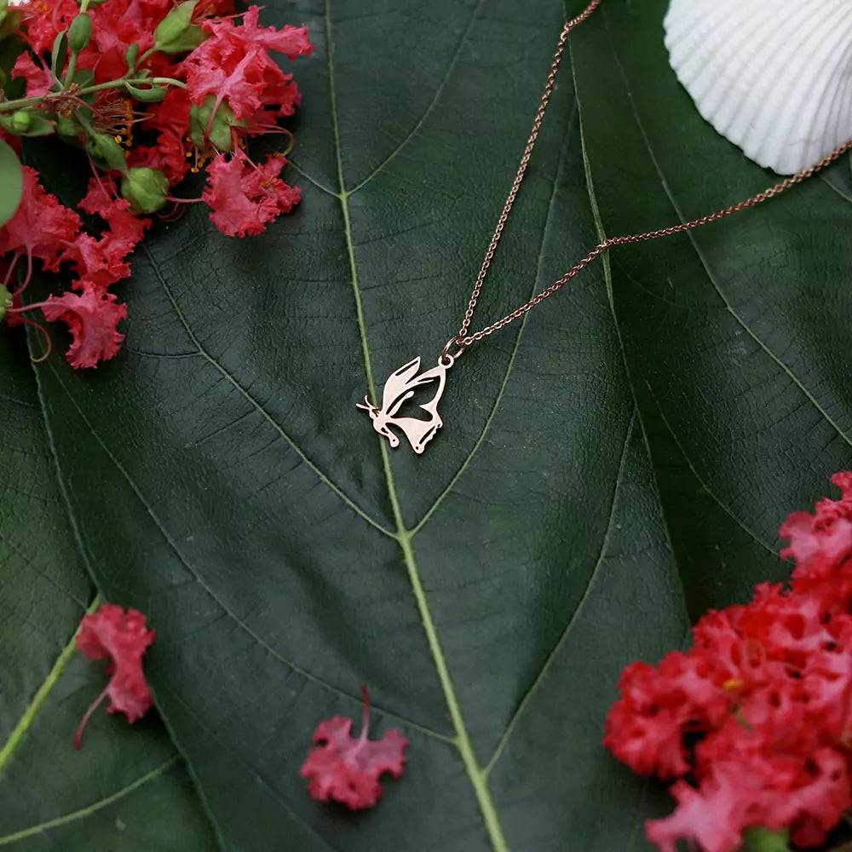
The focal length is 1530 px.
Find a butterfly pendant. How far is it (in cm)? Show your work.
Location: (402, 395)
Endpoints: (388, 442), (445, 353)
Apparent size = √((445 − 388)² + (442 − 353)²) = 106 px
Real size ≈ 2.1 cm
Distance = focal length × real size / apparent size = 1530 × 2.1 / 106 = 30.3 cm
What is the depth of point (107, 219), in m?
0.310
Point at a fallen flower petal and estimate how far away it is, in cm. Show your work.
Location: (122, 658)
Endpoints: (113, 603), (130, 722)
Apparent size = √((130 − 113)² + (722 − 603)²) = 120 px
Real size ≈ 2.1 cm
Distance = focal length × real size / apparent size = 1530 × 2.1 / 120 = 26.8 cm
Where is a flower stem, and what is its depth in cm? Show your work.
Location: (88, 716)
Endpoints: (74, 747), (111, 681)
Apparent size = √((111 − 74)² + (747 − 681)²) = 76 px
Real size ≈ 1.4 cm
Distance = focal length × real size / apparent size = 1530 × 1.4 / 76 = 28.2 cm
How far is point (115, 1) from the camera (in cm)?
31.2
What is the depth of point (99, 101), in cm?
30.9
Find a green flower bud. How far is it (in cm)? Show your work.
Location: (215, 126)
Endpoints: (192, 105), (233, 147)
Apparent size = √((233 − 192)² + (147 − 105)²) = 59 px
Real size ≈ 1.2 cm
Distance = focal length × real size / apparent size = 1530 × 1.2 / 59 = 31.1 cm
